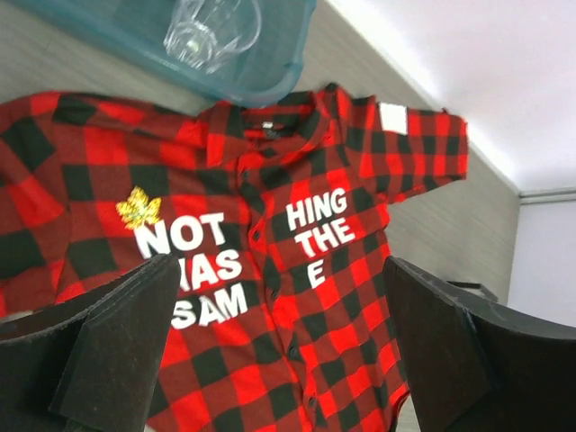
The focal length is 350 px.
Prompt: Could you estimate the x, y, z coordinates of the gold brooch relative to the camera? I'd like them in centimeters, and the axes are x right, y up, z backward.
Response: [-15.7, 0.6, -36.5]

